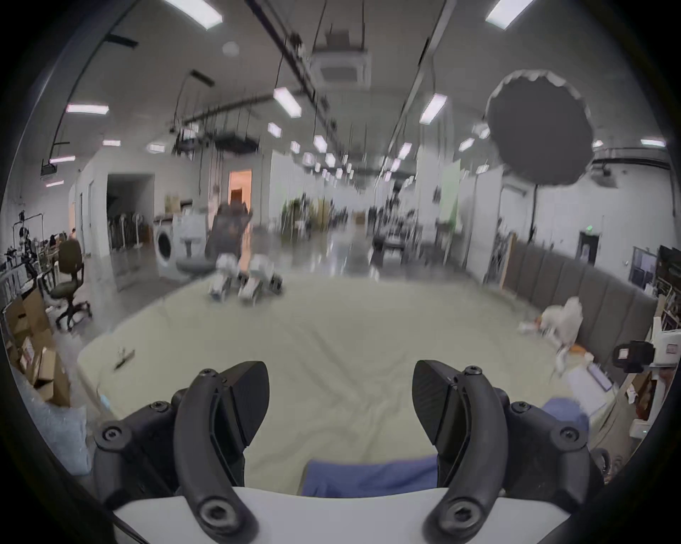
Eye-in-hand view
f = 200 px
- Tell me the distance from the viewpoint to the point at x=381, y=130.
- 626.4 centimeters from the camera.
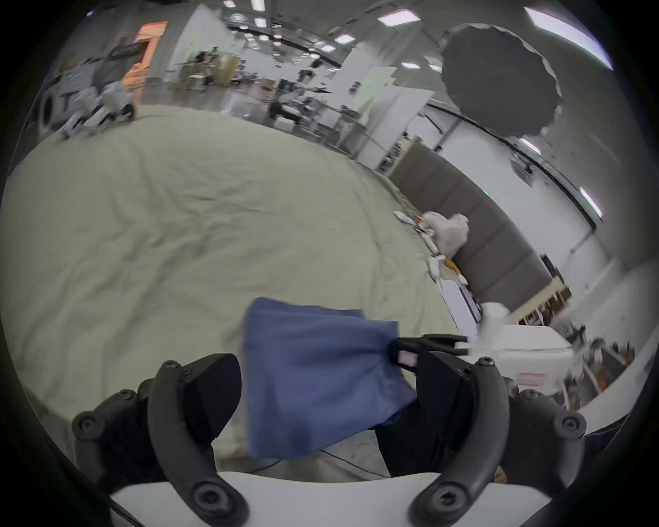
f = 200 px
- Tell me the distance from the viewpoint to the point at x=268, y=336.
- 20.4 centimeters from the camera.
